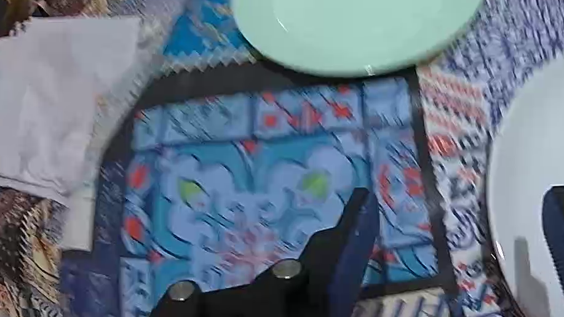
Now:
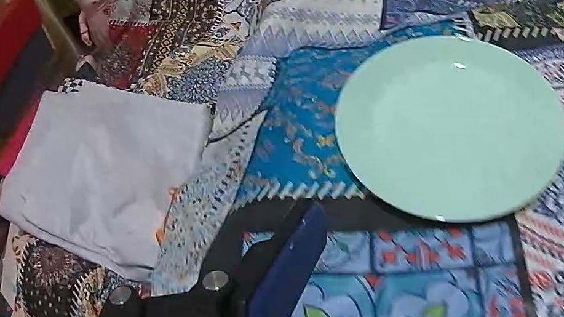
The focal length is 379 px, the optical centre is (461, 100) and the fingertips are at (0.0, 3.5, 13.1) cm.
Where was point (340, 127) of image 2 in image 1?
out of view
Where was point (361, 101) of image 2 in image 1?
out of view
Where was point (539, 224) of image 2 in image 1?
[444, 81]
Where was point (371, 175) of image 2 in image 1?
[260, 36]
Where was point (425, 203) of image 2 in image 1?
[311, 55]
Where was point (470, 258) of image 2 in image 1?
[358, 119]
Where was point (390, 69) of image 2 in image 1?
out of view
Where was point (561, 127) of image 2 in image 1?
out of view
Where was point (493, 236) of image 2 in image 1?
[388, 93]
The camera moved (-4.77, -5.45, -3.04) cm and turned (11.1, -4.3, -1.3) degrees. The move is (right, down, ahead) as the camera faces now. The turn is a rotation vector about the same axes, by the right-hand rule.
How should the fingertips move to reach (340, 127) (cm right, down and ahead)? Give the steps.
Same point in image 1: out of view, so can't triangulate
Depth: about 27.8 cm
Right of the camera: about -9.2 cm
Down from the camera: about 2.0 cm
From the fingertips = (right, down, depth) - fingertips = (-9.2, 2.0, 27.8) - (0.0, 3.5, 13.1) = (-9.2, -1.5, 14.7) cm
If I closed now, would that point be between the fingertips? no
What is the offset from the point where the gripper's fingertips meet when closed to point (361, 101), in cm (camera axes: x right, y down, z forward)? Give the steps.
Same point in image 1: out of view, so can't triangulate
Depth: about 30.4 cm
Right of the camera: about -8.3 cm
Down from the camera: about 0.1 cm
From the fingertips = (right, down, depth) - fingertips = (-8.3, 0.1, 30.4) - (0.0, 3.5, 13.1) = (-8.3, -3.4, 17.3) cm
If I closed now, would that point be between the fingertips? no
